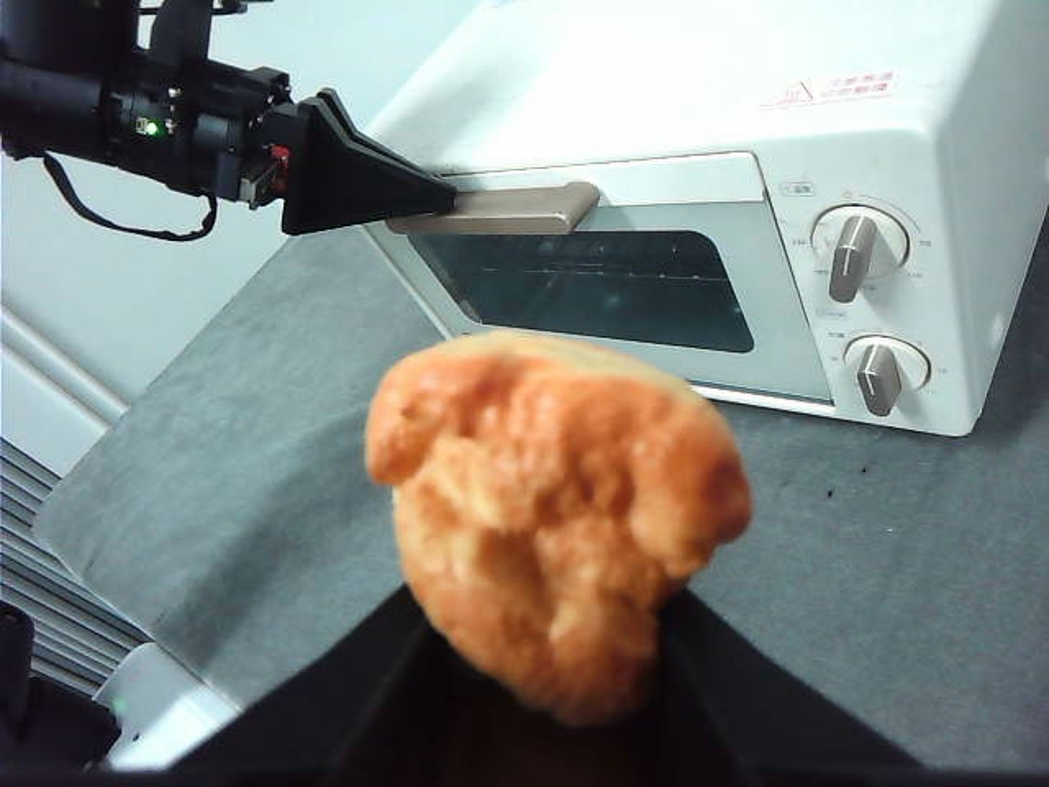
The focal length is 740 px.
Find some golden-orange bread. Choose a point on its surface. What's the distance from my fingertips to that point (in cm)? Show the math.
Where the fingertips would meet: pixel (543, 568), depth ≈ 12.3 cm
Golden-orange bread: pixel (566, 476), depth ≈ 8.3 cm
Ahead = object depth − fingertip depth = 8.3 − 12.3 = -4.0 cm
Right of the fingertips ≈ 0.2 cm
Down from the fingertips ≈ -2.0 cm
Straight-line distance = √(ahead² + right² + down²) = √((-4.0)² + 0.2² + (-2.0)²) = 4.5 cm
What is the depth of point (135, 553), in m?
0.657
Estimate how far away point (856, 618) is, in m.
0.351
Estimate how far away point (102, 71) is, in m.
0.342
